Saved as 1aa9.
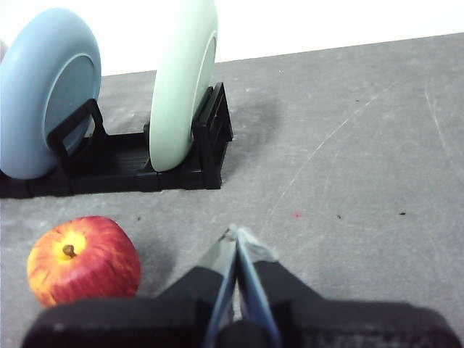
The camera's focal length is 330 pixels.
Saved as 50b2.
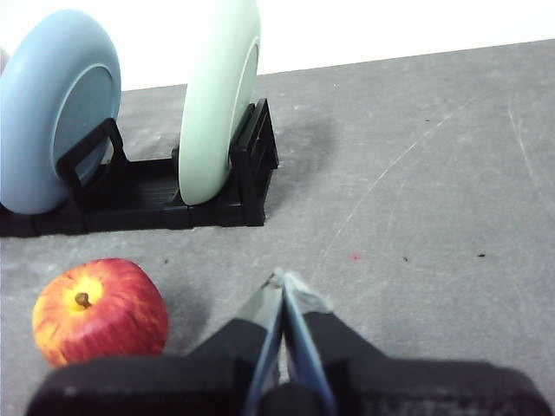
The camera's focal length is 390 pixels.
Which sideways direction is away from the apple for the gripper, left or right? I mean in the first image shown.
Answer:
right
